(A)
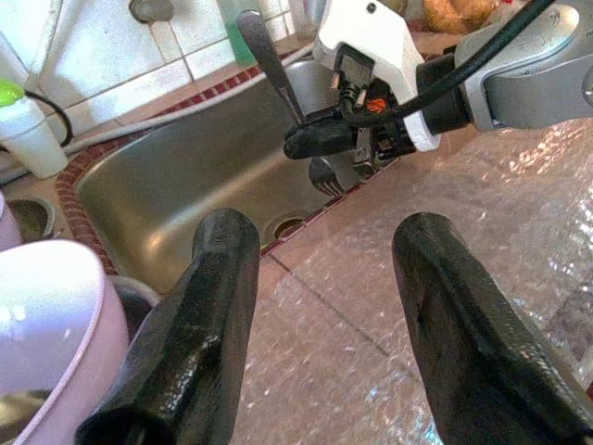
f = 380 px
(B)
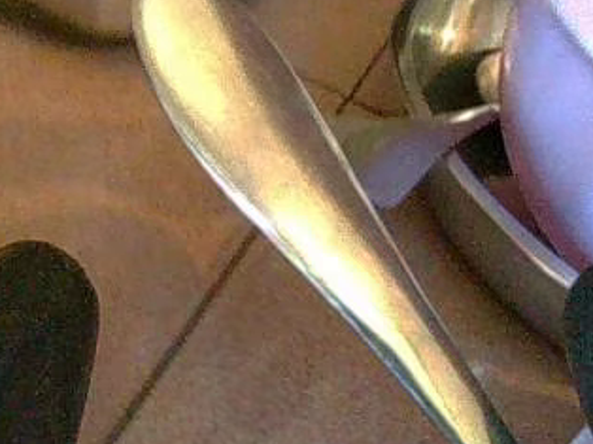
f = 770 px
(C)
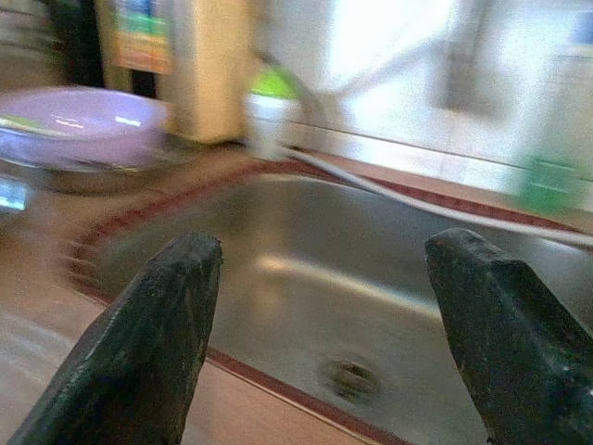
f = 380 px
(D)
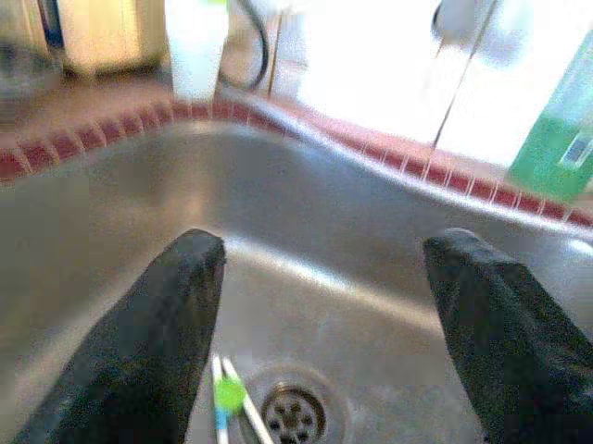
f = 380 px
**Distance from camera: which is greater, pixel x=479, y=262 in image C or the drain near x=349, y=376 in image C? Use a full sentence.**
Looking at pixel x=479, y=262 in image C and the drain near x=349, y=376 in image C, the one further back is the drain near x=349, y=376 in image C.

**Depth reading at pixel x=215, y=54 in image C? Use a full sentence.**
The distance from the camera to pixel x=215, y=54 in image C is 444 millimeters.

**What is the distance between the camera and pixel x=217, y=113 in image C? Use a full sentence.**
Pixel x=217, y=113 in image C appears at a camera distance of 473 millimeters.

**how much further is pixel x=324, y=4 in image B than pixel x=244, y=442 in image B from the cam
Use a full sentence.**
The difference in camera distance, pixel x=324, y=4 in image B minus pixel x=244, y=442 in image B, is 116 millimeters.

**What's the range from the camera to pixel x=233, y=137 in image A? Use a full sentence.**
The distance between the lens and pixel x=233, y=137 in image A is 552 millimeters.

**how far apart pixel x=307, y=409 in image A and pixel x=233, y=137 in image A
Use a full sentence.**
Pixel x=233, y=137 in image A lies at a distance from pixel x=307, y=409 in image A of about 451 millimeters.

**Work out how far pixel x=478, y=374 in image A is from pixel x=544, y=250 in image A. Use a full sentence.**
The real-world distance between pixel x=478, y=374 in image A and pixel x=544, y=250 in image A is approximately 171 millimeters.

